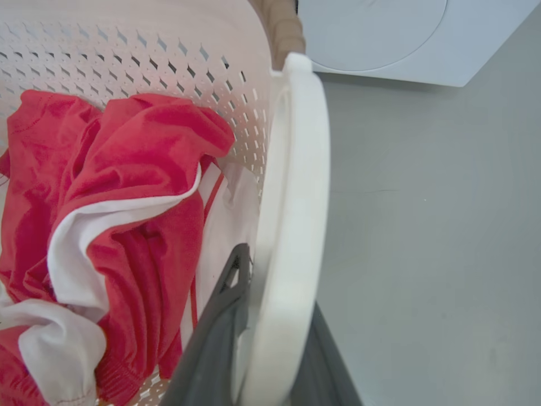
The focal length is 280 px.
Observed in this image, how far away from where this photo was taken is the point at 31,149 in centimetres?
18.3

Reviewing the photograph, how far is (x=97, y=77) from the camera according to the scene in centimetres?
17.7

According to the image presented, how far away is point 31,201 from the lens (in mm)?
173

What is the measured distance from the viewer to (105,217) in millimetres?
115

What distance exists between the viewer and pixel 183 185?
135 millimetres

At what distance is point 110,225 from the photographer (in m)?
0.115

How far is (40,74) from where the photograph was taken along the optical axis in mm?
179
